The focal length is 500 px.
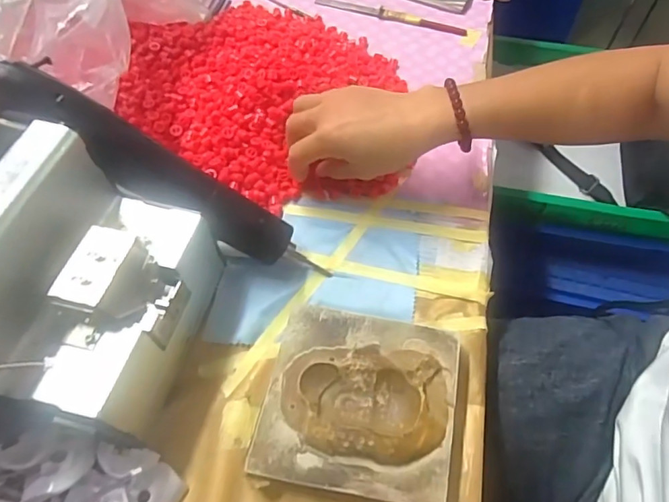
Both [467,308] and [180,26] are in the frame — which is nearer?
[467,308]

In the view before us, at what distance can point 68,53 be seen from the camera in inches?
14.50

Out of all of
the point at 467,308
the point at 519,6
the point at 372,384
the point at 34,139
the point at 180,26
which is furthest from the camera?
the point at 519,6

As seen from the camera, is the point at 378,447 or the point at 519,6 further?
the point at 519,6

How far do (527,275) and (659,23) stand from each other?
1.301 m

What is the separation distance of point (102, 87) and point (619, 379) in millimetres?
450

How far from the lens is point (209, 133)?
0.427 m

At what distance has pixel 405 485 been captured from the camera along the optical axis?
0.988 feet

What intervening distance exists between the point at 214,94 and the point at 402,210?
0.636 feet

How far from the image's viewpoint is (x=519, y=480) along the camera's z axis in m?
0.387

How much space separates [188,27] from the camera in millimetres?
497

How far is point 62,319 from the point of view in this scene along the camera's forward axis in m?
0.298

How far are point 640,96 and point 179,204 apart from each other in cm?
33.6

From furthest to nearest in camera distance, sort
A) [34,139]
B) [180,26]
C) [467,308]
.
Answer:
[180,26]
[467,308]
[34,139]

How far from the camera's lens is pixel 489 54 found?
508 millimetres

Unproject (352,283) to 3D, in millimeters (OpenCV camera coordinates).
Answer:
(16, 22, 386)

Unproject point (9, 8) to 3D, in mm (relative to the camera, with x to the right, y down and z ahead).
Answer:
(-220, -168, 353)

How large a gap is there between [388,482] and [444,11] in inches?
19.27

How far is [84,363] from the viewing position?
0.946 ft

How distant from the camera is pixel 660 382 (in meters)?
0.364

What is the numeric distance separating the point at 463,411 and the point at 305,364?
10.9cm

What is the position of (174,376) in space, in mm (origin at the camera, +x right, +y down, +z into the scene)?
(-100, 77, 353)

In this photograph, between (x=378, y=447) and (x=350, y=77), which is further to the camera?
(x=350, y=77)
